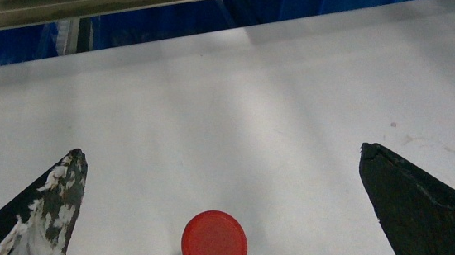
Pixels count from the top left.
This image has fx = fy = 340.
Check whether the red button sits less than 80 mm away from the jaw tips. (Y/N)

N

